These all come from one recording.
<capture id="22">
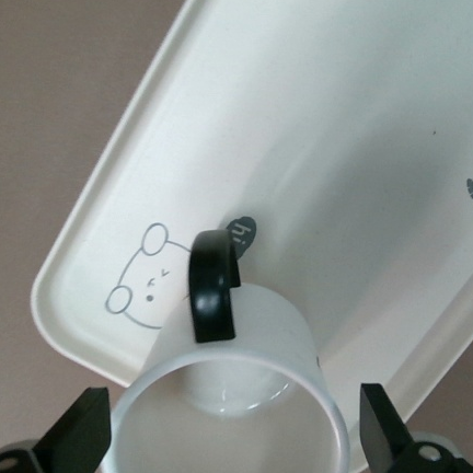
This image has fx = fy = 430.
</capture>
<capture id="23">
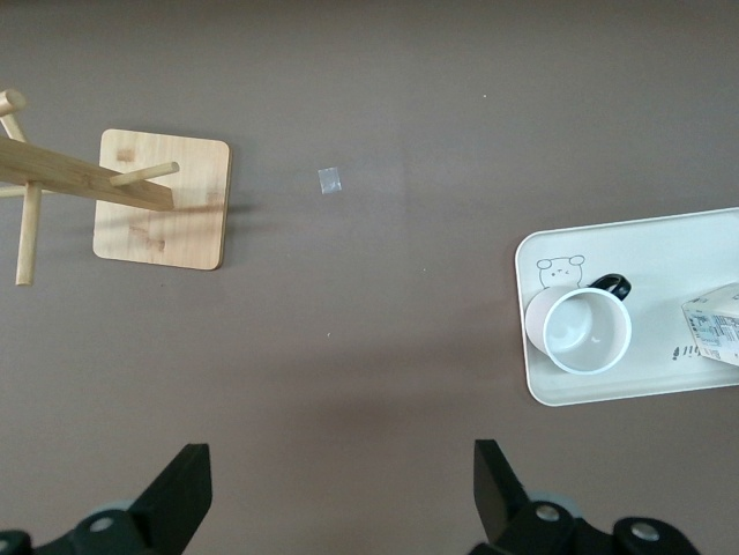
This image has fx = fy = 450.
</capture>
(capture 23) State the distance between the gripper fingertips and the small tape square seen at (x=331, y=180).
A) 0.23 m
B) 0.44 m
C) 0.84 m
B
